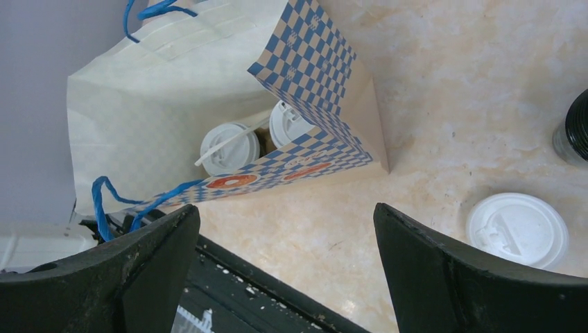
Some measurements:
### Is the closest approach of the TCP's axis to the blue-checked paper bag at [309, 69] within 0.02 m?
[1] Yes [2] No
2

### For the next grasp on the white sip lid at [515, 228], shift left or shift right?
[1] left [2] right
2

### What forward distance along the approach axis separates the fingertips from the white sip lid at [515, 228]?
[1] 0.085 m [2] 0.027 m [3] 0.048 m [4] 0.015 m
1

### Is the blue-checked paper bag at [309, 69] still farther away than 0.41 m along the line the tool tip is pointing?
[1] No [2] Yes
1

